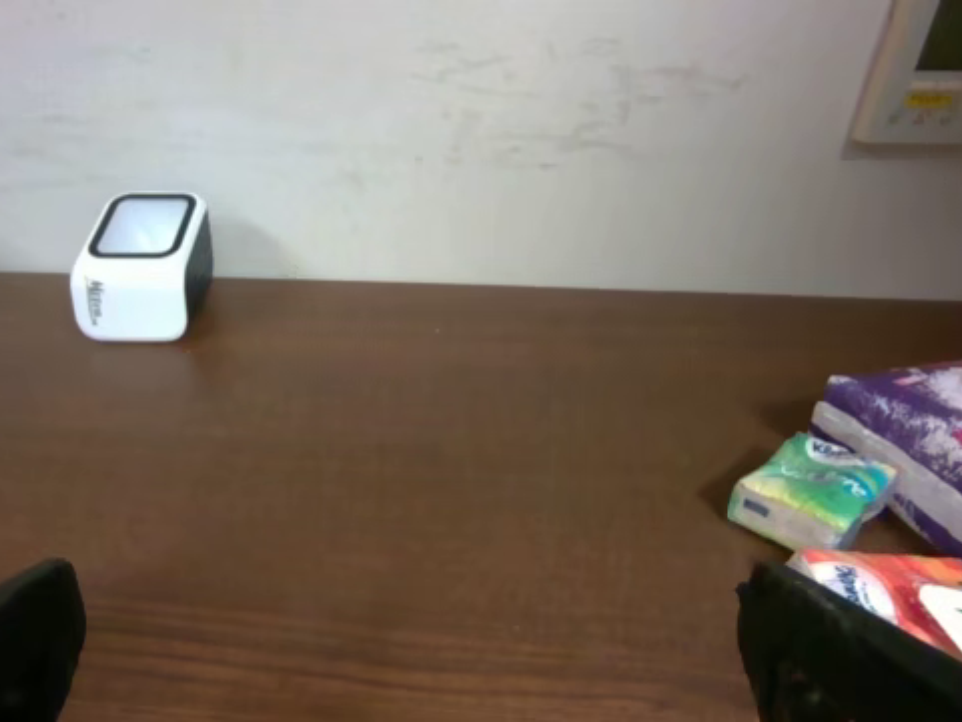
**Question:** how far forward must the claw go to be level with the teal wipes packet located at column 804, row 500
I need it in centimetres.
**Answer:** It's 18.8 centimetres.

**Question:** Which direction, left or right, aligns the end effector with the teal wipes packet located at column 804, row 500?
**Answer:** Should be right.

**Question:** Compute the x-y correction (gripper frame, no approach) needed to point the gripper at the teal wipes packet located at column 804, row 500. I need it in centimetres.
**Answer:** Move 19.6 centimetres to the right and 12.2 centimetres down.

